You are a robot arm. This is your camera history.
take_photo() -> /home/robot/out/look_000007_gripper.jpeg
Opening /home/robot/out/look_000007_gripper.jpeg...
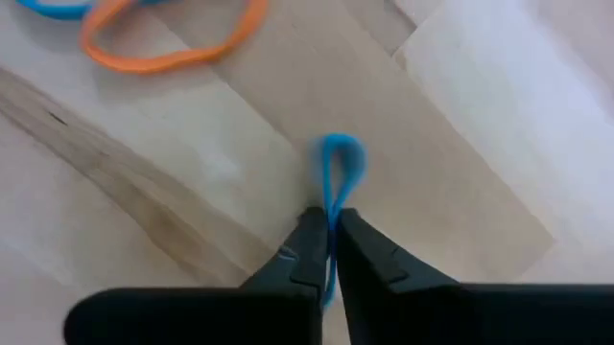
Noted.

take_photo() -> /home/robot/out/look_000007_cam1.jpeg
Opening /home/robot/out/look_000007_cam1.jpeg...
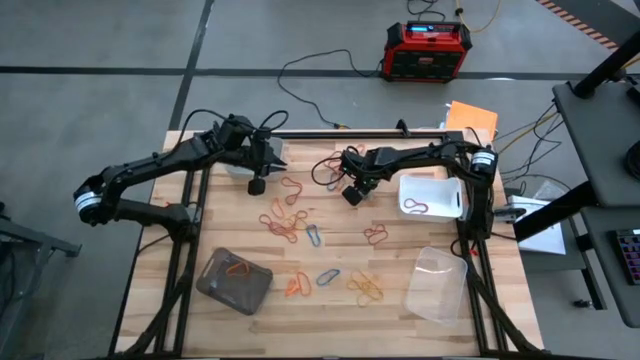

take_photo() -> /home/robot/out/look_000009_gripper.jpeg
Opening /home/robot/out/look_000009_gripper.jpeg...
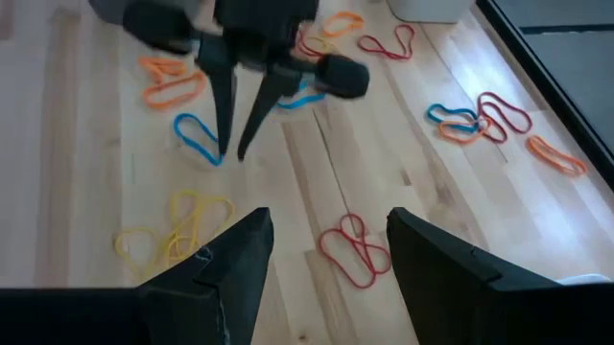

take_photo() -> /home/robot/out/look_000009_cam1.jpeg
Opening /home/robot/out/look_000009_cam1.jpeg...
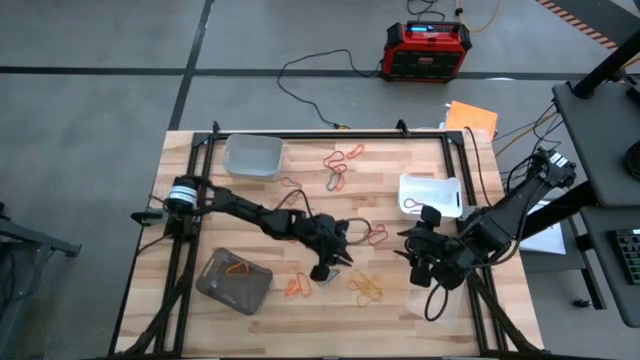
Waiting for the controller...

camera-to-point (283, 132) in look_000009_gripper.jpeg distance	37.0 cm
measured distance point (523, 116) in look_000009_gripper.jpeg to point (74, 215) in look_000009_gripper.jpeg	56.5 cm
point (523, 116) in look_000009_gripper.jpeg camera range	44.1 cm
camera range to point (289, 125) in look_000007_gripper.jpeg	10.4 cm
